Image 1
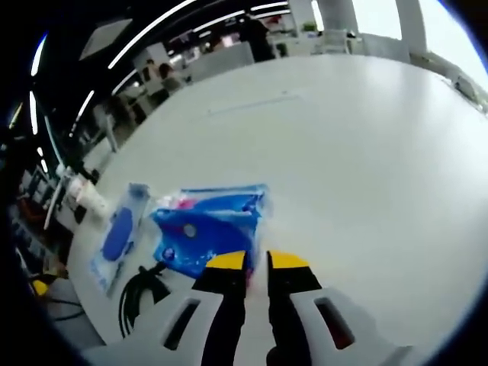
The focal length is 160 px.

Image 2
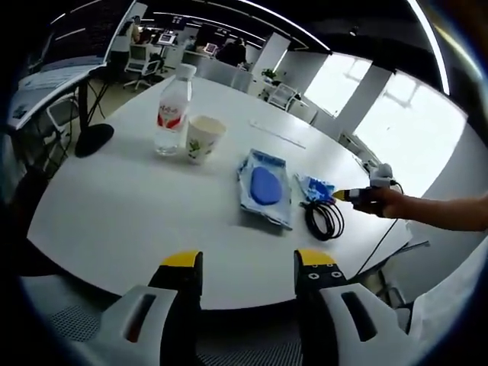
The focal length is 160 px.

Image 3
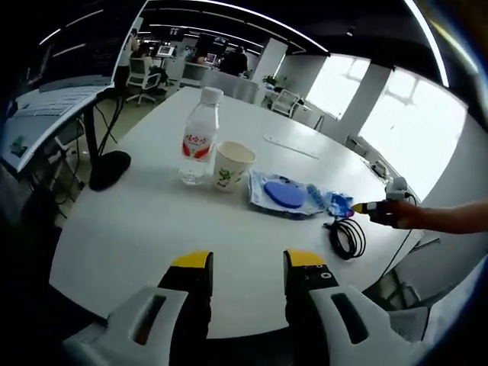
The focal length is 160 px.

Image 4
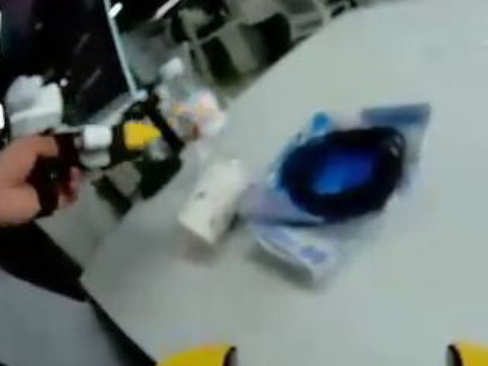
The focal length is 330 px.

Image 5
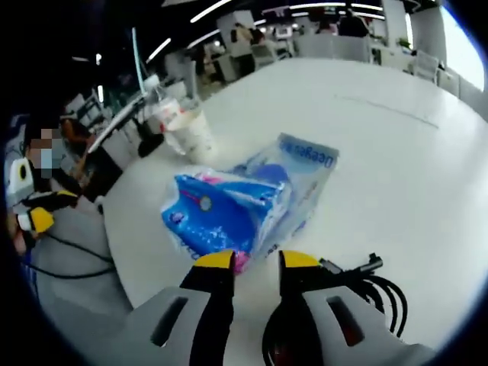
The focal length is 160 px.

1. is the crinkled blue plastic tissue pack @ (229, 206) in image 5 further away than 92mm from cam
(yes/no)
Yes.
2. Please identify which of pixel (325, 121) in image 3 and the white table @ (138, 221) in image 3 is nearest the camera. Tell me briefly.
Going with the white table @ (138, 221) in image 3.
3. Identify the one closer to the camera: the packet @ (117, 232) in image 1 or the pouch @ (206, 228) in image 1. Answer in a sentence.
The pouch is nearer.
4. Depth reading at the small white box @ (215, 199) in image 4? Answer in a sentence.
The depth is 330mm.
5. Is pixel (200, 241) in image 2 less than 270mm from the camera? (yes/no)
Yes.
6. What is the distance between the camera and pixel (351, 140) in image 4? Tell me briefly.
309mm.
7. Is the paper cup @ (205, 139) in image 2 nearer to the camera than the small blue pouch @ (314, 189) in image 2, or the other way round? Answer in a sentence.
I'd say the paper cup.
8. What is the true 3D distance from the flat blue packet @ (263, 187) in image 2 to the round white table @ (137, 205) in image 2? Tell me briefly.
Looks like 241mm.
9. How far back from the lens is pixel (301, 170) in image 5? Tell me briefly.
Estimated at 193mm.
